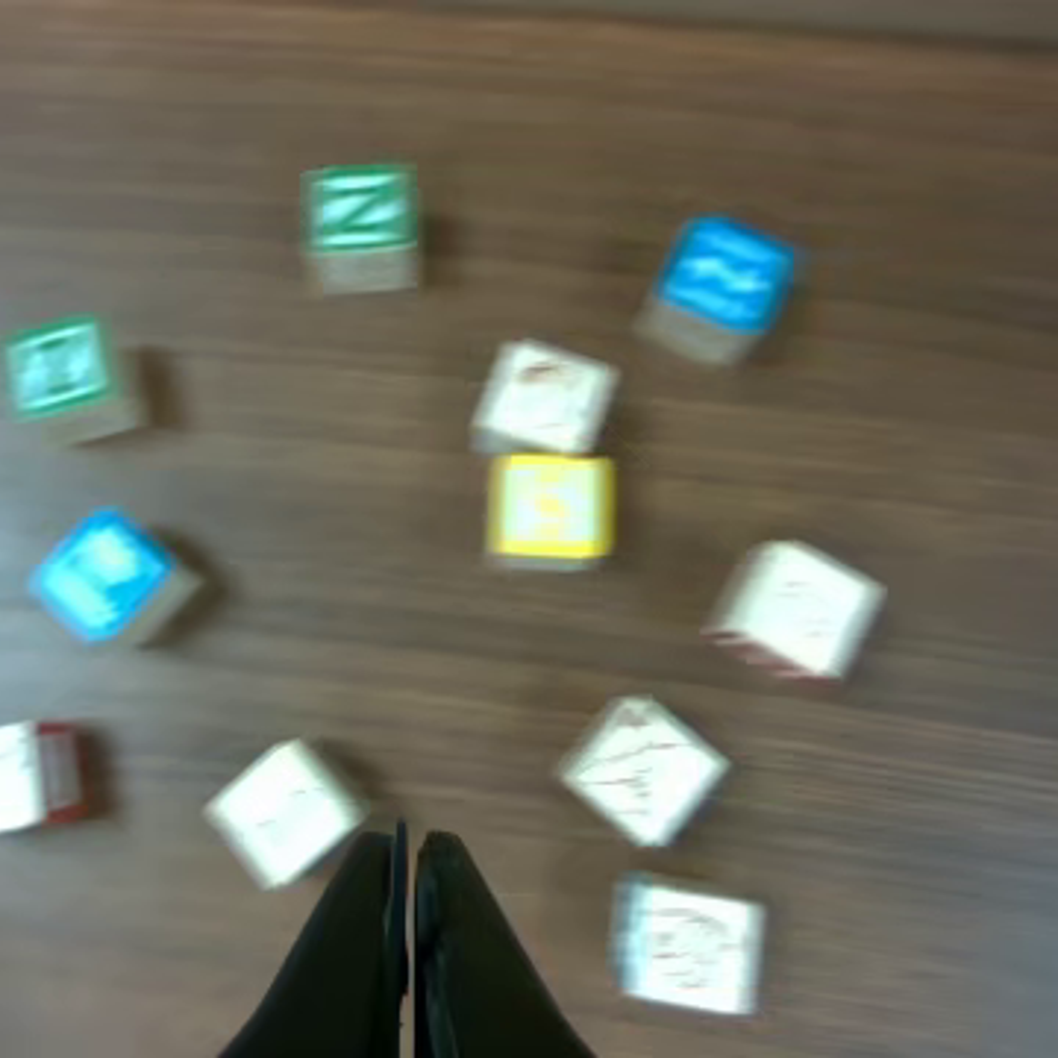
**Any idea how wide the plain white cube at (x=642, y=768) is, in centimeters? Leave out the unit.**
3.5

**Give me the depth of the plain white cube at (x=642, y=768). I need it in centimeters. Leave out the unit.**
26.5

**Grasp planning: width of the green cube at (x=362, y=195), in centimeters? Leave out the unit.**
3.6

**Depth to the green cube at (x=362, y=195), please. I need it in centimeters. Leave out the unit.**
30.5

